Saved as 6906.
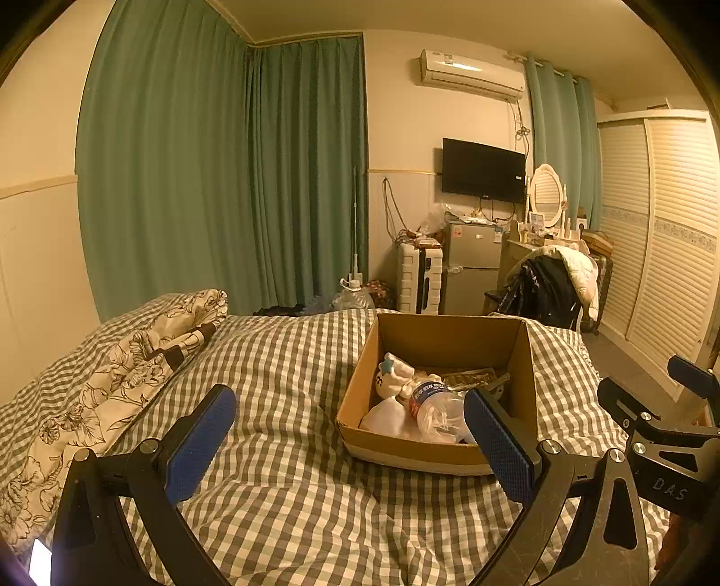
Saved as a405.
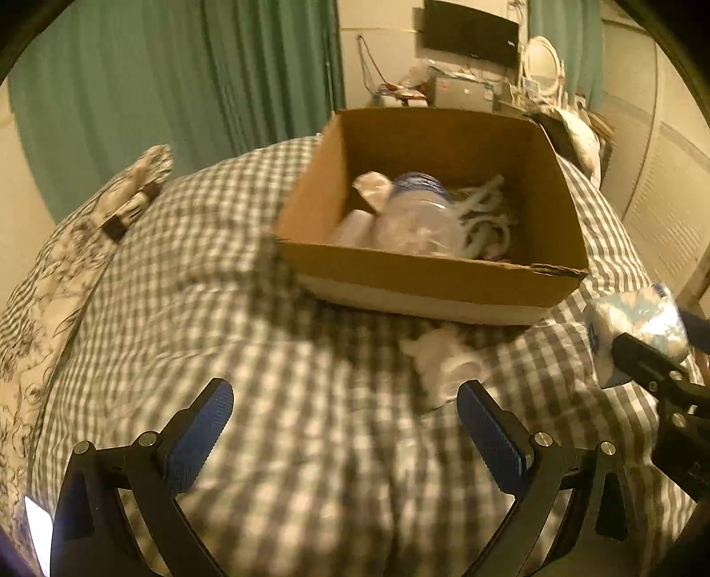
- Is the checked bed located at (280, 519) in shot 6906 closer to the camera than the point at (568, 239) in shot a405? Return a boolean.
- False
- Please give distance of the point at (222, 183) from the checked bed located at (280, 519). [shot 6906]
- 184.9 centimetres.
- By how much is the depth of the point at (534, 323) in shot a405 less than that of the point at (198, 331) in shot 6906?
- 29.8 centimetres.
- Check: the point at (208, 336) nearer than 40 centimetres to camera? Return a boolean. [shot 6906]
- False
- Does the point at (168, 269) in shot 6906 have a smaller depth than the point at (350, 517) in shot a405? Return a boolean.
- False
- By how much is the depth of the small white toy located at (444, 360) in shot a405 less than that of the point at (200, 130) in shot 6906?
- 97.9 centimetres.
